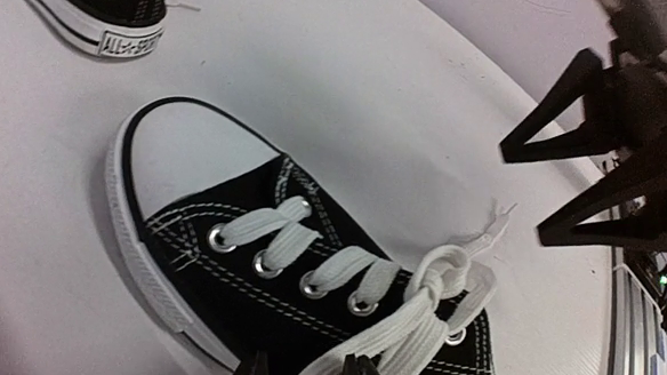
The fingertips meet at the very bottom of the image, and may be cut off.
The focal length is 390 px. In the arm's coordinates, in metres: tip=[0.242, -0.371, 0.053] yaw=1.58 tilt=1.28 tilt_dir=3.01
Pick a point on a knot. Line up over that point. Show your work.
Knot: pixel (445, 272)
Where the gripper would land: (311, 367)
Offset right in the image ≈ 0.044 m
Offset up in the image ≈ 0.034 m
Image right, in the arm's axes = (cos(yaw), sin(yaw)) = (cos(1.58), sin(1.58)) = (-0.009, 1.000)
Image up, in the arm's axes = (-sin(yaw), cos(yaw)) = (-1.000, -0.009)
Move = offset right × image right + offset up × image up = 0.044 × (-0.009, 1.000) + 0.034 × (-1.000, -0.009) = (-0.034, 0.044) m
New position = tip + move = (0.242, -0.371) + (-0.034, 0.044) = (0.208, -0.327) m
Length of the move = √((-0.034)² + 0.044²) = 0.056 m
Lined up to begin with (within 0.02 m)? 0.056 ≥ 0.02, so no
